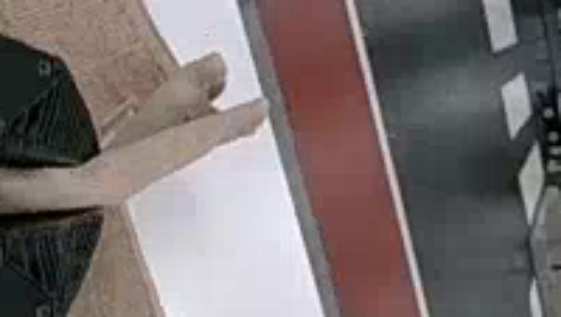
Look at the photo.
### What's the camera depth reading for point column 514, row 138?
20.9 ft

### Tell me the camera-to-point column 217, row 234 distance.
1.2 ft

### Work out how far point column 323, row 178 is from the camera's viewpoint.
8.0 ft

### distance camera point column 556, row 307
21.7 ft

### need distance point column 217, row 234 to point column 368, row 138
8.6 ft

